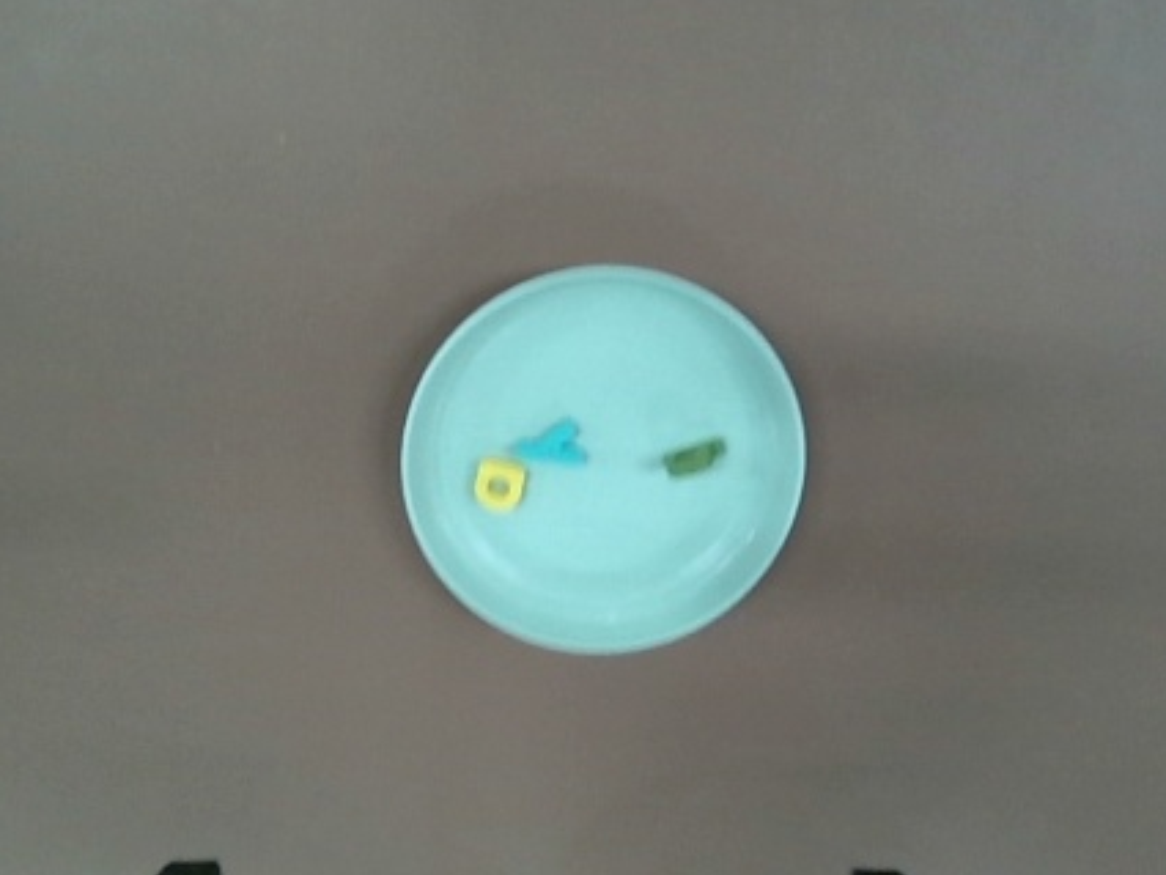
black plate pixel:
not in the image
